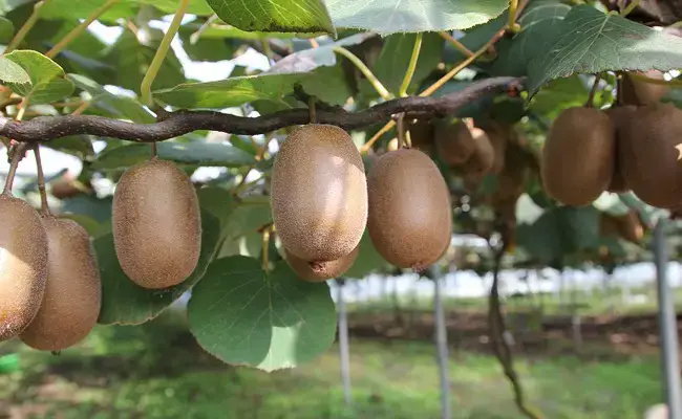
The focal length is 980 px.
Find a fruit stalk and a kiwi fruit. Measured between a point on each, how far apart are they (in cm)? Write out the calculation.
Fruit stalk: at (41, 182), depth ≈ 51.7 cm
Kiwi fruit: at (319, 193), depth ≈ 47.0 cm
Difference across the image ≈ 14.8 cm
Depth difference = 51.7 - 47.0 = 4.7 cm
Distance = √(difference across the image² + depth difference²) = √(14.8² + 4.7²) = 15.5 cm
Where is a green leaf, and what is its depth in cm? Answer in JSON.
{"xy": [175, 154], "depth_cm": 62.3}
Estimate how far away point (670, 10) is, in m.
0.62
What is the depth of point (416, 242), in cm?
51.5
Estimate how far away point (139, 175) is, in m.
0.50
